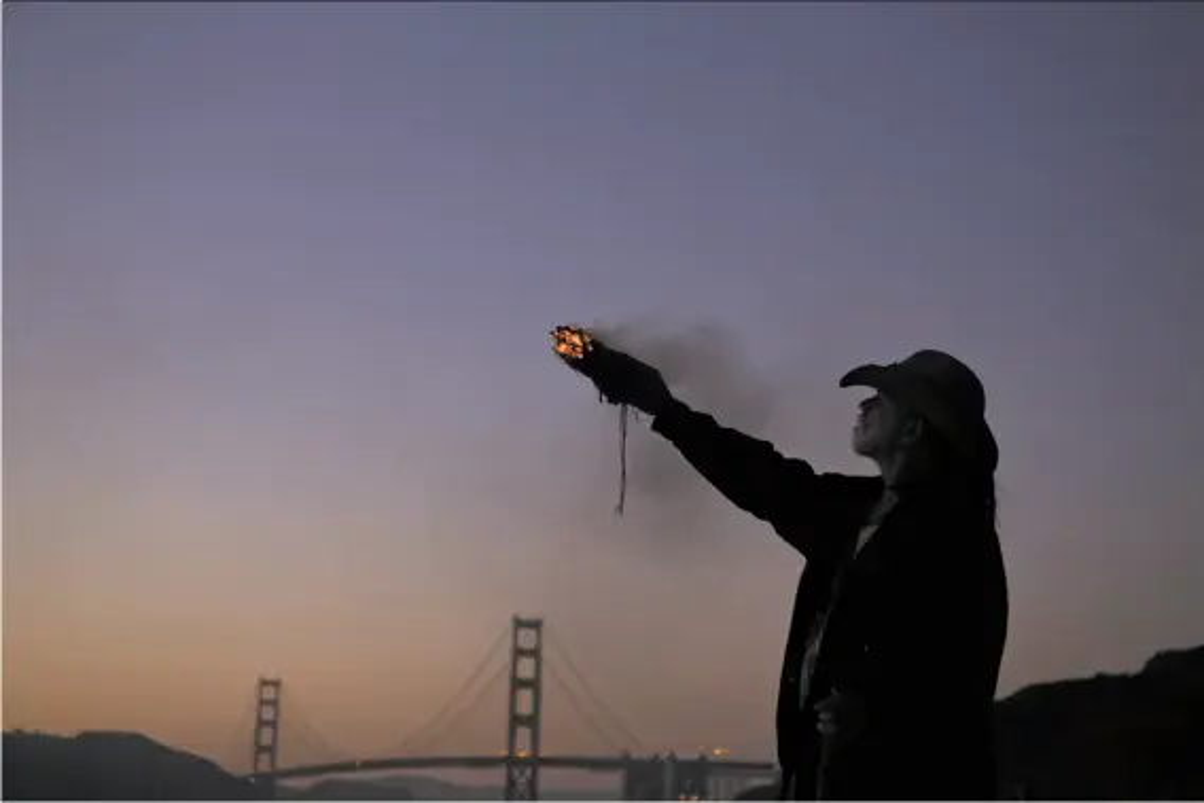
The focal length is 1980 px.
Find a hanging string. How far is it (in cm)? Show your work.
Pixel: (622, 458)
Edges: (622, 513), (624, 405)
Span in pixels = sqrt((624 - 622)^2 + (513 - 405)^2) = 108 px
Real span ≈ 26.4 cm
Depth = focal length * real span / span in pixels = 1980 * 26.4 / 108 = 484.0 cm
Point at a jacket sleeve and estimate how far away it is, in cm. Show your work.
Pixel: (766, 479)
Edges: (656, 420), (848, 520)
Span in pixels = sqrt((848 - 656)^2 + (520 - 420)^2) = 216 px
Real span ≈ 51.6 cm
Depth = focal length * real span / span in pixels = 1980 * 51.6 / 216 = 473.0 cm
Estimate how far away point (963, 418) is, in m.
4.406
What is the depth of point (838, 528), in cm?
466.7
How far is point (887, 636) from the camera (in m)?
4.282
